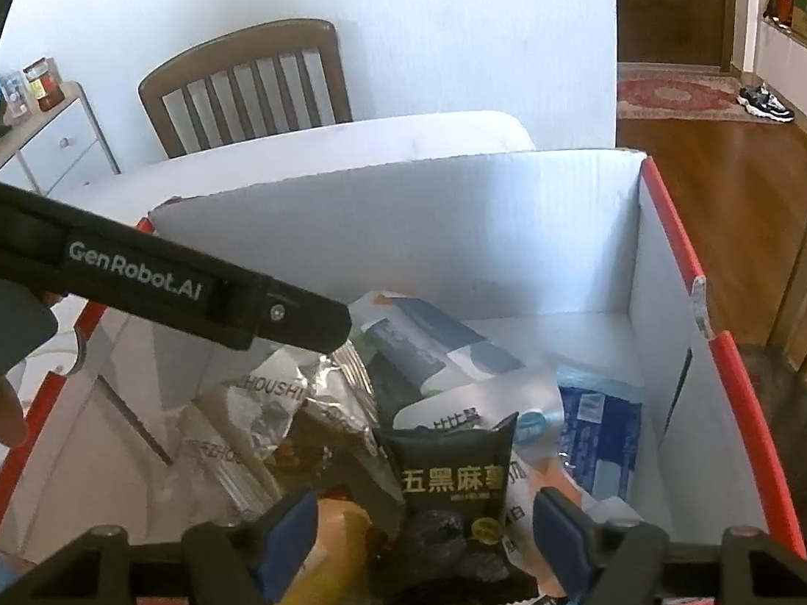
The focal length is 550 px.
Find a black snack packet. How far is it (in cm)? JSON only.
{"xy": [445, 556], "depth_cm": 18.1}
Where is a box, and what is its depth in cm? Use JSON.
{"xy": [564, 254], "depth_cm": 29.1}
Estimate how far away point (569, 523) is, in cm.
10.4
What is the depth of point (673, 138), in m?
1.907
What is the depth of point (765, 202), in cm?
158.8
